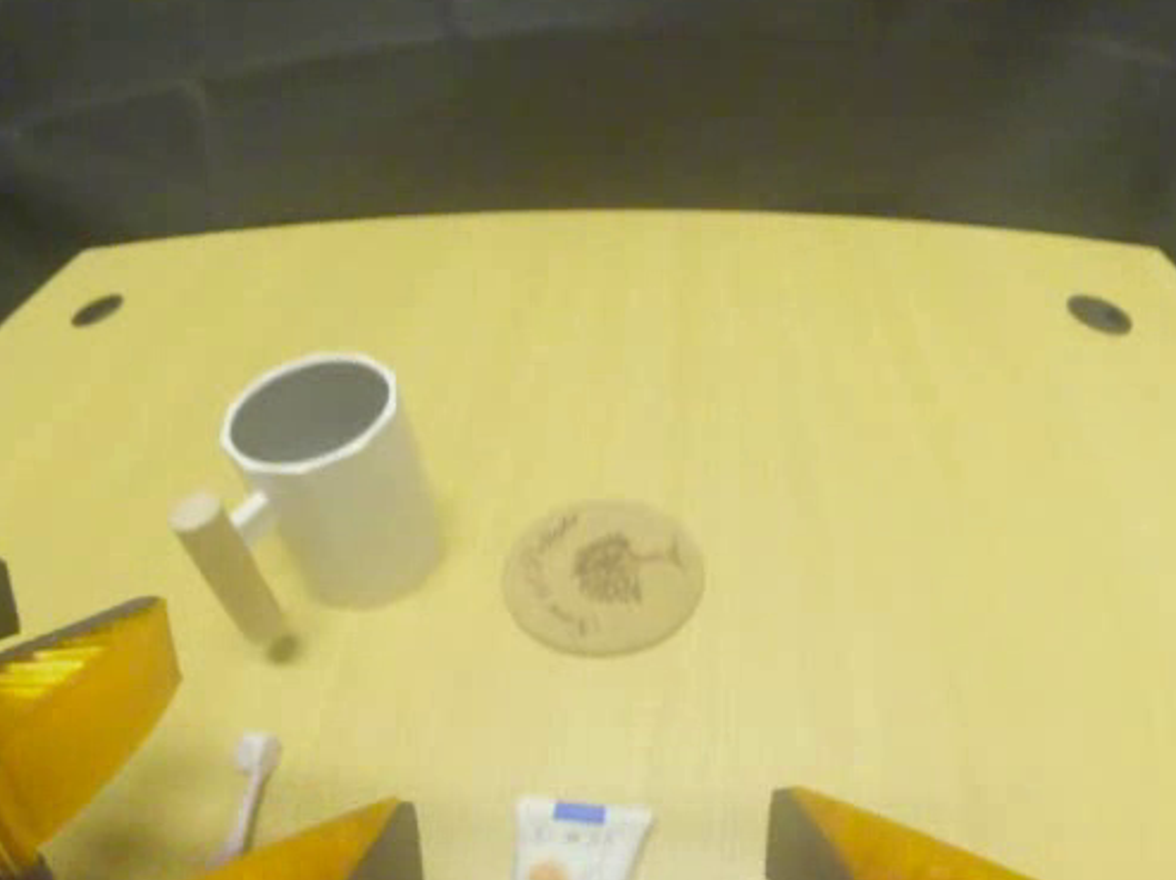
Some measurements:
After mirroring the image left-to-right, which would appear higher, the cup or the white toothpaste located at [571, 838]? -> The cup
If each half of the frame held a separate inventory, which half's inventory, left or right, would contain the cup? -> Left
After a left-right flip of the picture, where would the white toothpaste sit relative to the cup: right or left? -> Left
